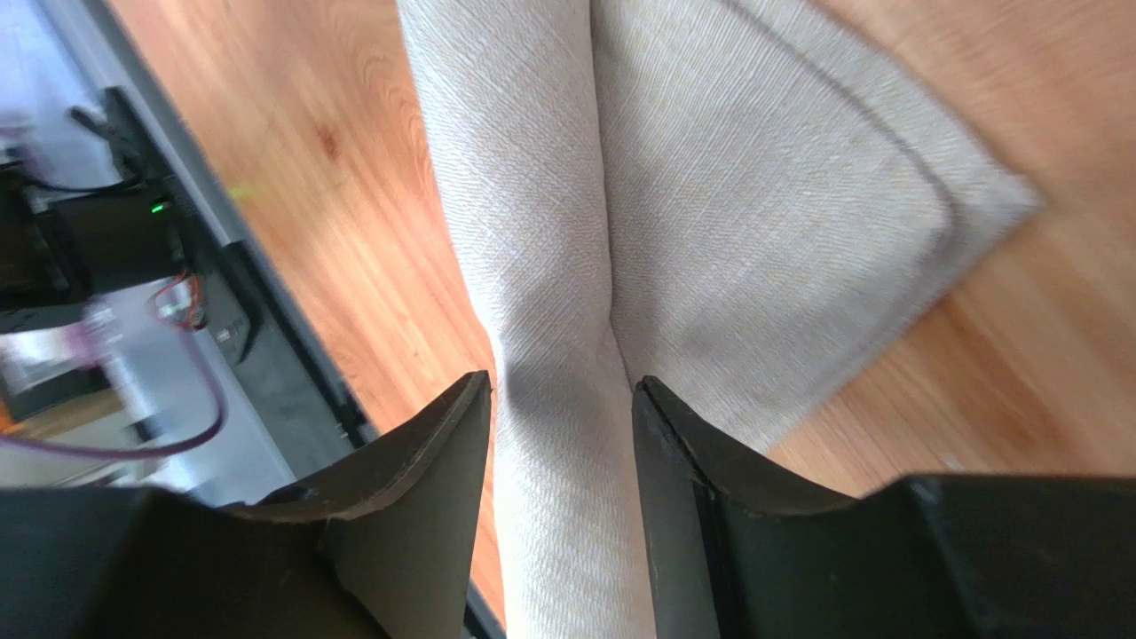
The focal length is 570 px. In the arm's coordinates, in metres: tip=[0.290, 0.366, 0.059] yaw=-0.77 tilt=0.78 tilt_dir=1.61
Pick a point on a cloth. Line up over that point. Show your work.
Cloth: pixel (723, 198)
Where the gripper would land: (593, 360)
Offset right in the image ≈ 0.028 m
Offset up in the image ≈ 0.046 m
Image right, in the arm's axes = (cos(yaw), sin(yaw)) = (cos(-0.77), sin(-0.77)) = (0.718, -0.696)
Image up, in the arm's axes = (-sin(yaw), cos(yaw)) = (0.696, 0.718)
Move = offset right * image right + offset up * image up = 0.028 * (0.718, -0.696) + 0.046 * (0.696, 0.718) = (0.052, 0.014) m
Target = tip + move = (0.290, 0.366) + (0.052, 0.014) = (0.342, 0.380) m
Length of the move = sqrt(0.052^2 + 0.014^2) = 0.054 m
Lined up already (within 0.02 m)? 0.054 >= 0.02, so no
